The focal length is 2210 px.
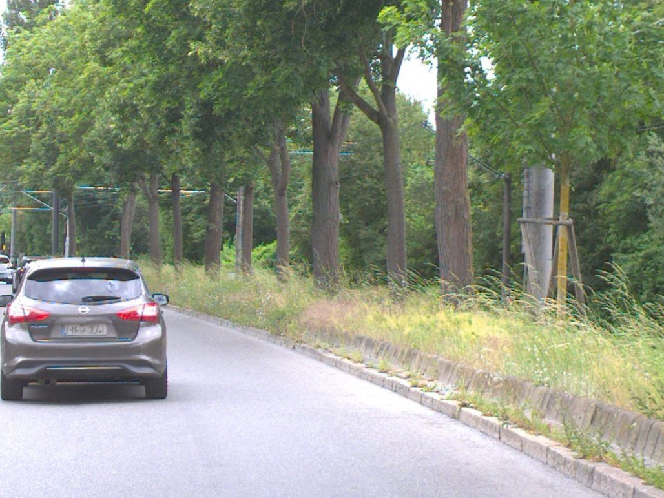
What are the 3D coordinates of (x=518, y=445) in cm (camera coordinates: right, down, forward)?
(149, 156, 1775)

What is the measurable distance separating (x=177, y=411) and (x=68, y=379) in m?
1.49

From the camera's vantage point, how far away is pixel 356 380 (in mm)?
27046

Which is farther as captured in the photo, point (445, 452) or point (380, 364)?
point (380, 364)

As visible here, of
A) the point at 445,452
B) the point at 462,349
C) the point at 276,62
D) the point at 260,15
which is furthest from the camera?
the point at 276,62

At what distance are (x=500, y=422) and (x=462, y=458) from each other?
2.65 m

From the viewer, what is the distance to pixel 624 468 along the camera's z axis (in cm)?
1450

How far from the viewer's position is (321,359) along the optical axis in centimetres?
3203

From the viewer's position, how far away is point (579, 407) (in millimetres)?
18003

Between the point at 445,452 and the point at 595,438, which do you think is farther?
the point at 445,452

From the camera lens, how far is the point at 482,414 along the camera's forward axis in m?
20.2

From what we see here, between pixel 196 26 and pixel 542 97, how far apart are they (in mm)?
16370

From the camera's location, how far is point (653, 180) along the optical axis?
68.7m

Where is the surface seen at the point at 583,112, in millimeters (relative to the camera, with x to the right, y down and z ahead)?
(3271, -1768, 28969)

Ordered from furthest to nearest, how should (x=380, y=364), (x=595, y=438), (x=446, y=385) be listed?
(x=380, y=364) → (x=446, y=385) → (x=595, y=438)

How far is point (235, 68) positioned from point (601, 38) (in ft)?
48.9

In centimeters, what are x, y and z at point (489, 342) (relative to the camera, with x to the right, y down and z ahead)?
(171, 101, 2417)

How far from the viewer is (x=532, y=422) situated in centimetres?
1815

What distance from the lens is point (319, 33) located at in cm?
3743

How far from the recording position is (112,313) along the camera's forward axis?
2227cm

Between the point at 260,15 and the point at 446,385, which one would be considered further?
the point at 260,15

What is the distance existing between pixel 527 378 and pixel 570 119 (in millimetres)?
8855

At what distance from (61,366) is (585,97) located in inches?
373
